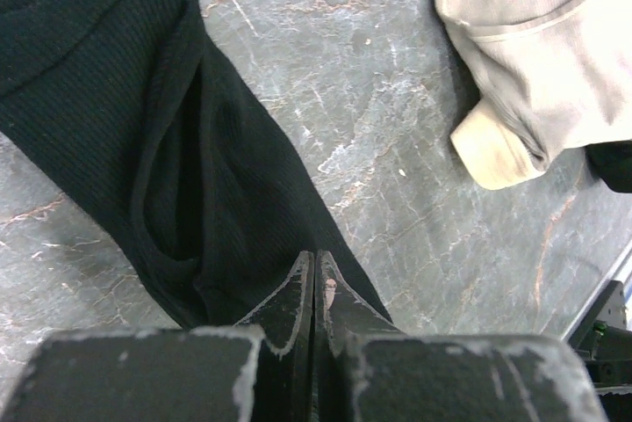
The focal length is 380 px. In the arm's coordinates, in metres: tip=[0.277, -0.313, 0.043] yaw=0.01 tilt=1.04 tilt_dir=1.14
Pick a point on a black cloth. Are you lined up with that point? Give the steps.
Black cloth: at (101, 78)
Spot straight below the gripper: (274, 253)
Offset right in the picture ≈ -0.072 m
Offset up in the picture ≈ 0.062 m
Picture right, in the arm's axes = (cos(yaw), sin(yaw)) = (cos(0.01), sin(0.01)) = (1.000, 0.010)
Picture up, in the arm's axes = (-sin(yaw), cos(yaw)) = (-0.010, 1.000)
Move = offset right × picture right + offset up × picture up = -0.072 × (1.000, 0.010) + 0.062 × (-0.010, 1.000) = (-0.073, 0.061) m
New position = tip + move = (0.277, -0.313) + (-0.073, 0.061) = (0.204, -0.252) m
Length of the move = √((-0.073)² + 0.061²) = 0.095 m
Lined up (within 0.02 m)? 0.095 ≥ 0.02, so no
